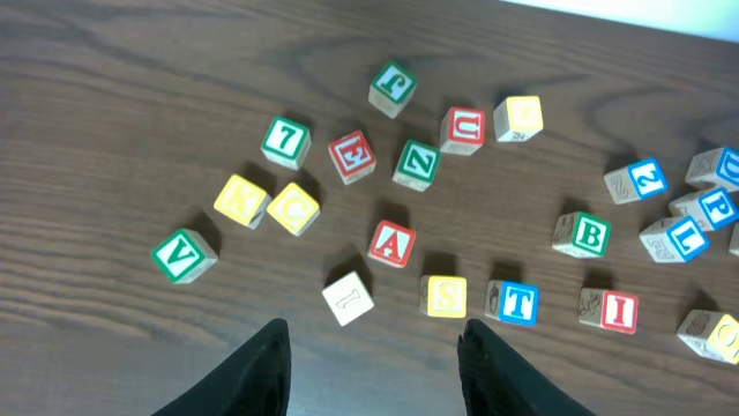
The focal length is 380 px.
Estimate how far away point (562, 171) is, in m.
0.346
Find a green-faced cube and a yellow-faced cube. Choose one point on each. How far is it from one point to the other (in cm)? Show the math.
Green-faced cube: at (183, 255), depth ≈ 27.6 cm
Yellow-faced cube: at (293, 208), depth ≈ 28.9 cm
Gap across the image ≈ 8.7 cm
Depth gap = 28.9 − 27.6 = 1.3 cm
Distance = √(gap across the image² + depth gap²) = √(8.7² + 1.3²) = 8.8 cm
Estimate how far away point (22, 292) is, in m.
0.289
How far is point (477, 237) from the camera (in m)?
0.329
